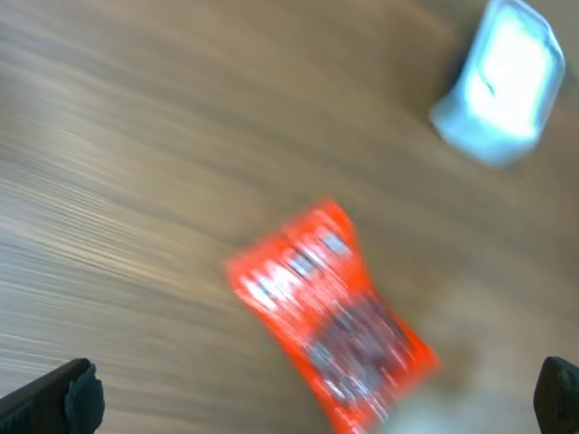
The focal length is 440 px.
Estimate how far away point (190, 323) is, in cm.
31.3
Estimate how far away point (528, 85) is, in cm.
42.5
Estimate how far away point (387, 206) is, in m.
0.408
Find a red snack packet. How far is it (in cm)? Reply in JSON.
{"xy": [298, 276], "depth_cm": 33.9}
